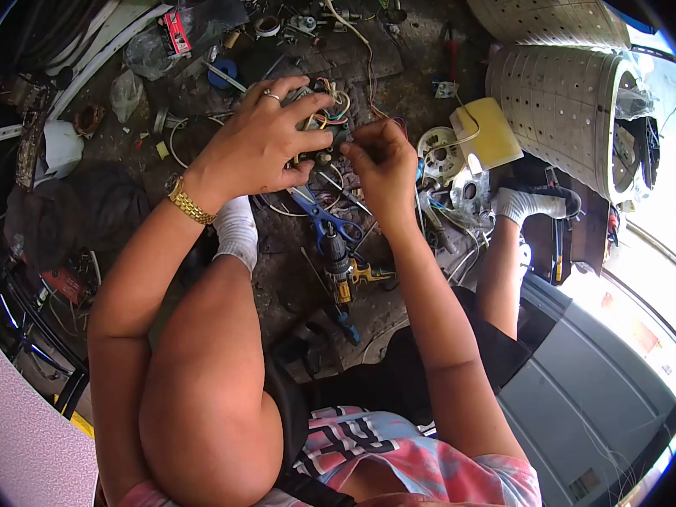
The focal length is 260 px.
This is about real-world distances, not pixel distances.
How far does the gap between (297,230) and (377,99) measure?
31.5cm

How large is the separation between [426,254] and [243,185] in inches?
8.10

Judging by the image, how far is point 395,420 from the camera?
25.8cm

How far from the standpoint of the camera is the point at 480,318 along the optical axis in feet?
1.42

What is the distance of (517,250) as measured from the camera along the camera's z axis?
0.49 m

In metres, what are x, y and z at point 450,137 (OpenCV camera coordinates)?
(0.249, -0.253, 0.494)

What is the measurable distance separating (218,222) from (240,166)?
26.6 centimetres

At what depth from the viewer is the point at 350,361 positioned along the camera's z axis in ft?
2.47

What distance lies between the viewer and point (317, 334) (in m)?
0.64

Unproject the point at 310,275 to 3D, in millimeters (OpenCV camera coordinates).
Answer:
(-61, 49, 582)

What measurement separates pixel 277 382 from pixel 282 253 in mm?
338

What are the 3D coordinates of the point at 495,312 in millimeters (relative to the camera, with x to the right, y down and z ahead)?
(299, 111, 420)

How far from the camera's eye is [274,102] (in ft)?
0.70

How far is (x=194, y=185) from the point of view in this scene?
0.21m

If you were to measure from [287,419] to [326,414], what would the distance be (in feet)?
0.44

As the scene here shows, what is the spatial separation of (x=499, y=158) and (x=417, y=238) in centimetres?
30.2

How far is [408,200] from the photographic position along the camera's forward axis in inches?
10.53

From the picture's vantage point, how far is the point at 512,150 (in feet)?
1.29
